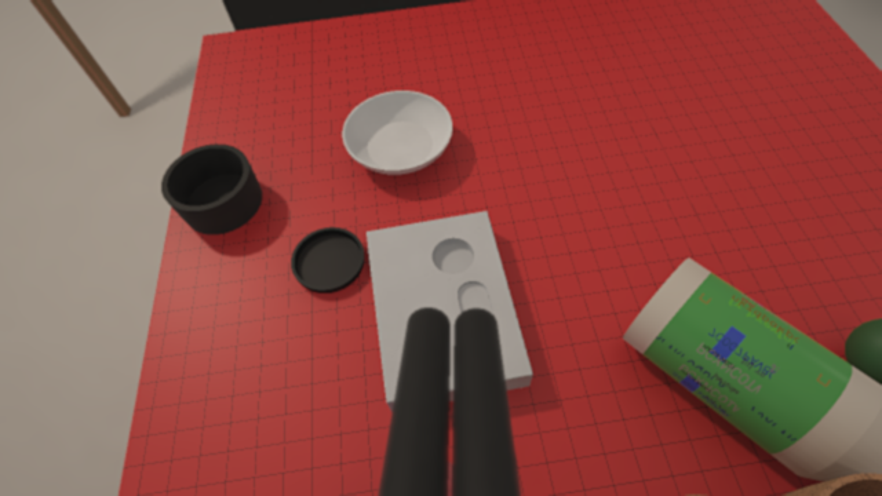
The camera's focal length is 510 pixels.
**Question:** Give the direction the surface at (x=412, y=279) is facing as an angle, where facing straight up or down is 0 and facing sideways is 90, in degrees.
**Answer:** 0 degrees

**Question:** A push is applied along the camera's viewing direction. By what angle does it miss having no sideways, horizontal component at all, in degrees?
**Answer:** 32 degrees

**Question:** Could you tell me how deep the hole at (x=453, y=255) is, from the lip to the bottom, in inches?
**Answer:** 0.3 in

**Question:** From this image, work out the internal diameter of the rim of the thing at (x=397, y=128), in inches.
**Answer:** 3.5 in

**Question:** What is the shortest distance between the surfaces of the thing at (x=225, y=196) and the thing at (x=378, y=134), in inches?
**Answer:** 3.0 in

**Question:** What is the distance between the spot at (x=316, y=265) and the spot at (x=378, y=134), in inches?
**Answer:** 5.5 in

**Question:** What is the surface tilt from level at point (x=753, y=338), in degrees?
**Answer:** 8 degrees

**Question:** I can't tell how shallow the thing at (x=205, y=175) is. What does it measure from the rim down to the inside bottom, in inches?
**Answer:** 1.2 in

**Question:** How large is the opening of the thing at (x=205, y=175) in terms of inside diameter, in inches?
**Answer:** 2.3 in

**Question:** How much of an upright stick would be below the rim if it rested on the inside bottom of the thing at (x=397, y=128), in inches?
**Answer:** 0.8 in

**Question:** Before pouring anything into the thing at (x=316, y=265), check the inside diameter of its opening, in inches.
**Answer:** 2.0 in

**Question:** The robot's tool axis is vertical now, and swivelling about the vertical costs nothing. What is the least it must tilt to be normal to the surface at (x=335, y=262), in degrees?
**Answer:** 0 degrees

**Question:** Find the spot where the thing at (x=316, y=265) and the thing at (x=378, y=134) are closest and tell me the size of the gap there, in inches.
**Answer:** 2.1 in

